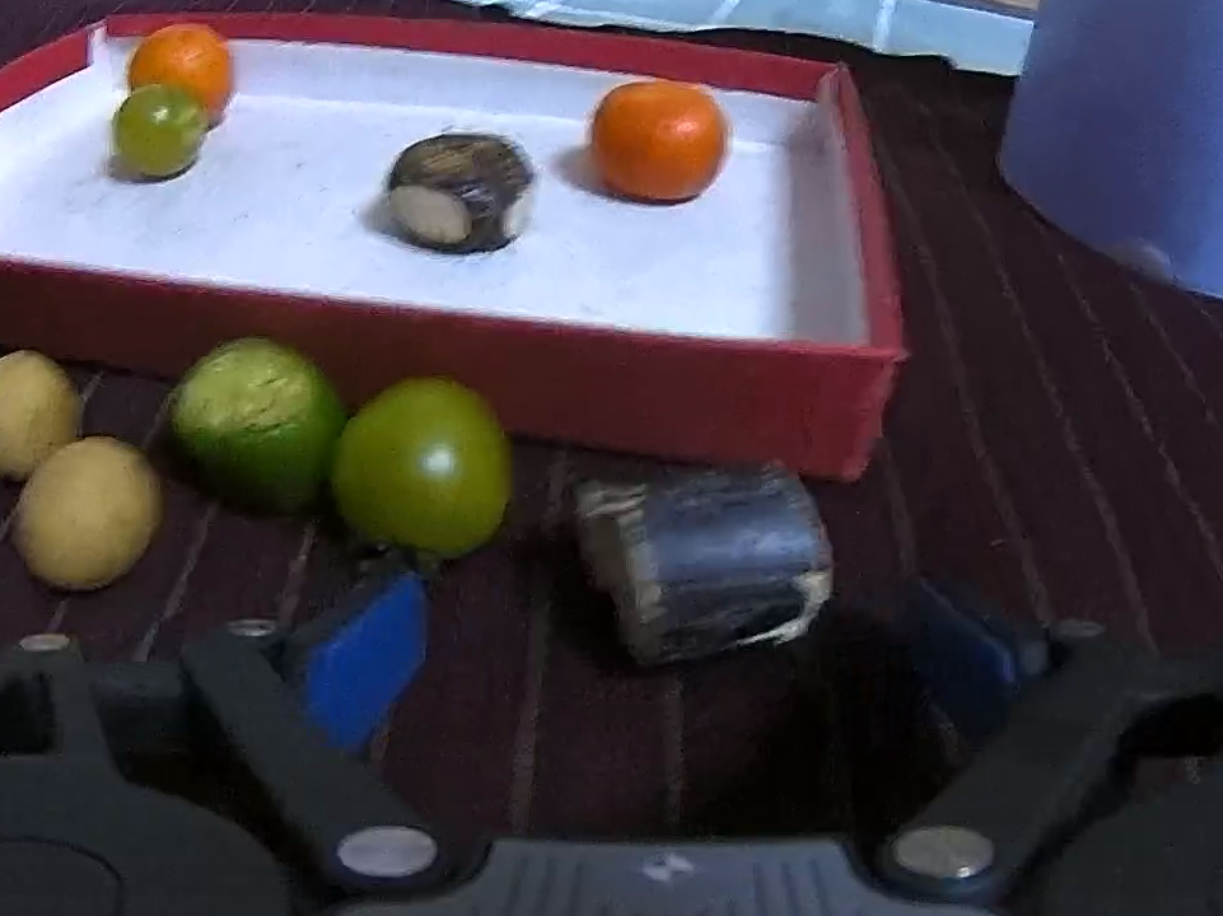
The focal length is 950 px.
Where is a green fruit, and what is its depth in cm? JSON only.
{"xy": [424, 463], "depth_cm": 16.1}
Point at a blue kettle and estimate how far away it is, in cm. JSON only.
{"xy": [1216, 107], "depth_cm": 26.6}
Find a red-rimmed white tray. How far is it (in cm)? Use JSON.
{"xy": [311, 262], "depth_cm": 25.3}
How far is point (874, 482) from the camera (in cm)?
20.1
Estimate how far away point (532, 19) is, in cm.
44.9
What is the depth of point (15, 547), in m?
0.161
